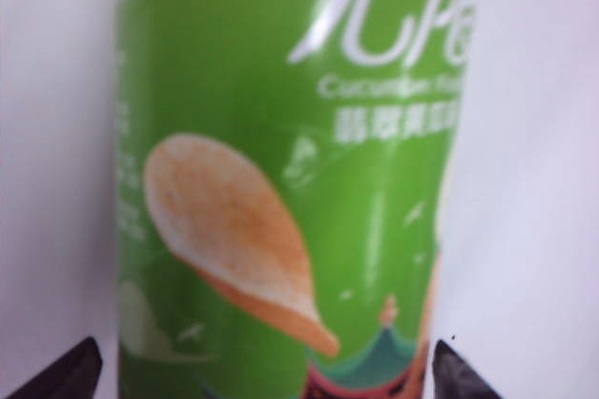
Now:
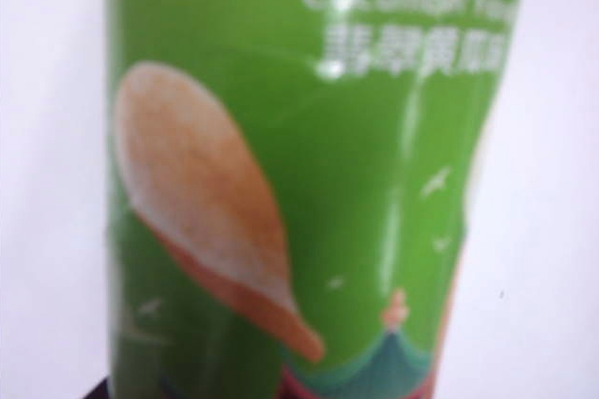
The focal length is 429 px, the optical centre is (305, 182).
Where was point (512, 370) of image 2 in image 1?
out of view
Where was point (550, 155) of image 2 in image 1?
[514, 151]
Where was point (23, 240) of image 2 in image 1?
out of view
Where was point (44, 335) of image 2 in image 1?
out of view
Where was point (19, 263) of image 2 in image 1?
out of view
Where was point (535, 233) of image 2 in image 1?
[496, 254]
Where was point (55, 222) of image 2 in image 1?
out of view
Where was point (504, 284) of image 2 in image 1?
[459, 323]
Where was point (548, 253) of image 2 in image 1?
[512, 280]
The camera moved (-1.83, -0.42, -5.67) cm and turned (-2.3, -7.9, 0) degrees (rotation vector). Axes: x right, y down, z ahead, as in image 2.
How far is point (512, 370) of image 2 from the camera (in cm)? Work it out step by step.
Match in image 1: out of view, so can't triangulate
Depth by eye ≈ 21.4 cm
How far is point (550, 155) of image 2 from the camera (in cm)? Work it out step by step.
Match in image 1: (514, 151)
Lens distortion: small
With the camera's turn undone = (514, 151) rotated by (2.3, 7.9, 0) degrees = (594, 130)
Shift in x = 594 - 550 = 44 px
Pixels from centre = 594 - 305 = 289 px
Depth = (focal length · move right - pixels from centre · move ahead) / shift = (429 · (-1.83) - 289 · (-5.67)) / 44 = (-785.07 - (-1638.63)) / 44 = 853.56 / 44 = 19.4 cm
